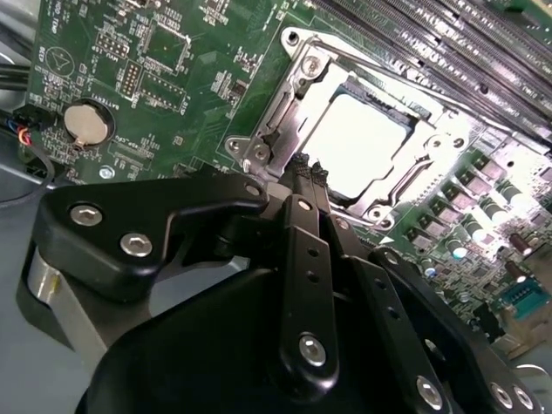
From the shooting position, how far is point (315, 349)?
63 mm

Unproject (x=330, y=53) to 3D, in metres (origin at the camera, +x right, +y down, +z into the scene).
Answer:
(0.023, -0.064, 0.144)

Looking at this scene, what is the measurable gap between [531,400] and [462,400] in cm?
1.6

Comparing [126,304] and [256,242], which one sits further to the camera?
[256,242]

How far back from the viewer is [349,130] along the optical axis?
0.514 feet

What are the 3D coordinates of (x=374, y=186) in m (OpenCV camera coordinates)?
(0.050, -0.011, 0.174)

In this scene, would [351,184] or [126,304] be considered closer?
[126,304]

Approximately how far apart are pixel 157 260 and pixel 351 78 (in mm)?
117

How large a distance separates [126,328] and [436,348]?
0.258 ft

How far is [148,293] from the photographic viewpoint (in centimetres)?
7.4

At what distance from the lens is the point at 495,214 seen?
181 mm

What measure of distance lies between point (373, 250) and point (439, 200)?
87 mm

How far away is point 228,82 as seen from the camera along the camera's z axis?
15.4cm

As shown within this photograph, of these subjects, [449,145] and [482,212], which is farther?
[482,212]

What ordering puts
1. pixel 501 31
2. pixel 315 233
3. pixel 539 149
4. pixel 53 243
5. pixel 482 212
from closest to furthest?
pixel 53 243 < pixel 315 233 < pixel 501 31 < pixel 539 149 < pixel 482 212

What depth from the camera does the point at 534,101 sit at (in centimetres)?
15.4

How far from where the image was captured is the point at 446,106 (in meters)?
0.158

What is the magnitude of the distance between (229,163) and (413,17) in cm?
10.3

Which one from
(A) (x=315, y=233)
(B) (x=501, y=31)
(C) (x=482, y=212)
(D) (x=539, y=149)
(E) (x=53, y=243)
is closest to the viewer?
(E) (x=53, y=243)

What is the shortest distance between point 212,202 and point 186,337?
0.140 feet

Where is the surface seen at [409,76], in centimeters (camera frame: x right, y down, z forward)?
(5.8, -5.7, 15.0)

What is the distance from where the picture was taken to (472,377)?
0.080 m

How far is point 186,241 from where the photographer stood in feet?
0.317
